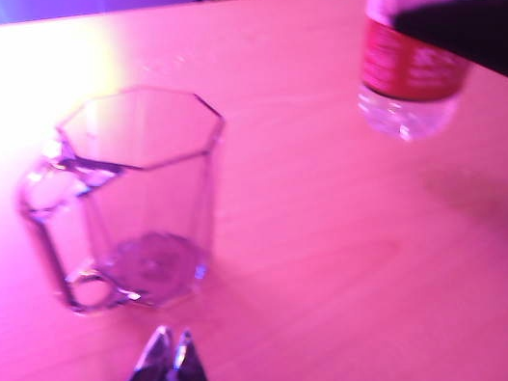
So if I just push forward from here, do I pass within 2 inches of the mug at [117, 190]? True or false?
true

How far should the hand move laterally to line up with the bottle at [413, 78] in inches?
5.4 inches right

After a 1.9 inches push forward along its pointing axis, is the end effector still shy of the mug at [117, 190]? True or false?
true

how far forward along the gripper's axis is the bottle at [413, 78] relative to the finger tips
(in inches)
8.9 inches

